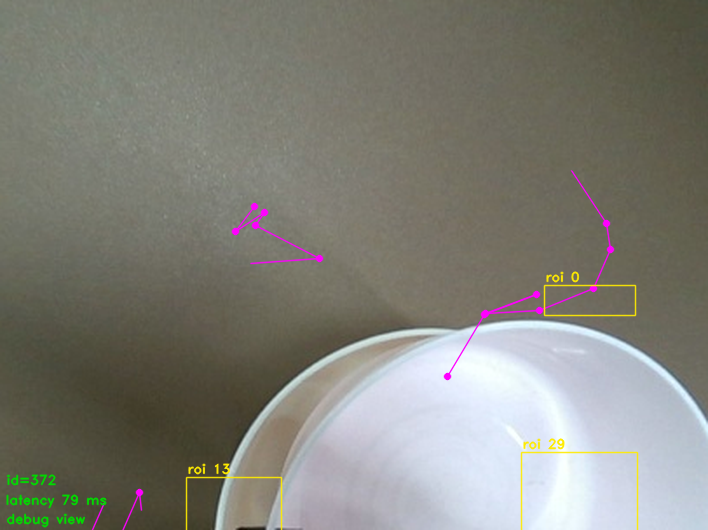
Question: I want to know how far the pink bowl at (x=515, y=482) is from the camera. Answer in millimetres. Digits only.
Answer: 201

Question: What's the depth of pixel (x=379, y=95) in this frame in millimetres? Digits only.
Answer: 215

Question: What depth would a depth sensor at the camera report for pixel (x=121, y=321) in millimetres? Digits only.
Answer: 202

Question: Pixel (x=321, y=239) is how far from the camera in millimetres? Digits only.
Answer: 214

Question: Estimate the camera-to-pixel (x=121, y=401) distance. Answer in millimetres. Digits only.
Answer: 203

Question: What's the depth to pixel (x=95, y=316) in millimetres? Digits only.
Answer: 201

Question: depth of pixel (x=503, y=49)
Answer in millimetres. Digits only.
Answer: 222

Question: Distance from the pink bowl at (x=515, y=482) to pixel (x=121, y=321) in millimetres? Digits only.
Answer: 129

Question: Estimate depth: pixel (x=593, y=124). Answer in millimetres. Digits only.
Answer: 230

